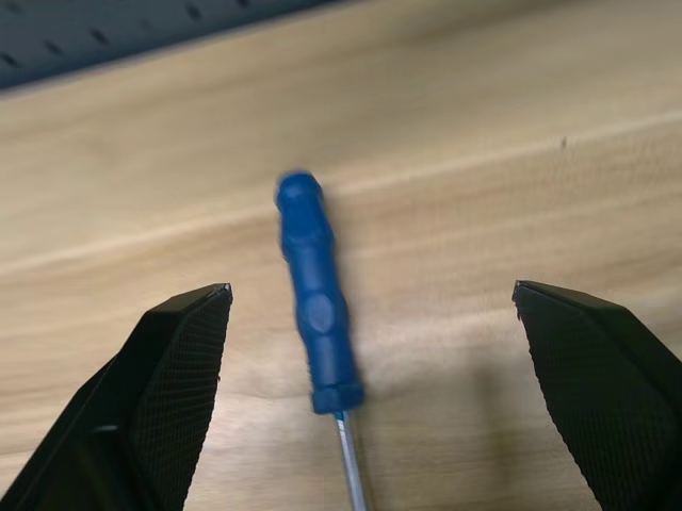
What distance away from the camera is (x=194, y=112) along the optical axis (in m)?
0.200

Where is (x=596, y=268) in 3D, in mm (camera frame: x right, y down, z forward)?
(90, 4, 146)

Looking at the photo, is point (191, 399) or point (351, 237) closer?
point (191, 399)

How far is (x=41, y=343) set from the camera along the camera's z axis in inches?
6.94

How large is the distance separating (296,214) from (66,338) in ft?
0.369

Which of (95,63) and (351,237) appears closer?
(351,237)

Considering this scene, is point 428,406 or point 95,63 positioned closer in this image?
point 428,406

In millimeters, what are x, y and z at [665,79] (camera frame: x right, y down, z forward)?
(128, -70, 164)

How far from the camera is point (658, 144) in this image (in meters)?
0.156

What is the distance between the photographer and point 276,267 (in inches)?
6.65

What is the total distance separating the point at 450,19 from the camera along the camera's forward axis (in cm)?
19.1

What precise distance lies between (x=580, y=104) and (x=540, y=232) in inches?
2.29

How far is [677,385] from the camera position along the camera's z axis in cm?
6.0

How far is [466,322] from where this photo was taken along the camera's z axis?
0.148 meters

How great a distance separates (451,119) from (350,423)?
0.414 ft

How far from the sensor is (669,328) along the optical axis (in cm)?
13.6

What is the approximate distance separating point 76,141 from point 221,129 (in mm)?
78

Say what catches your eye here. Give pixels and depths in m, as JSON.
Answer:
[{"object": "slim blue-handled screwdriver", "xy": [317, 309], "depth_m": 0.145}]
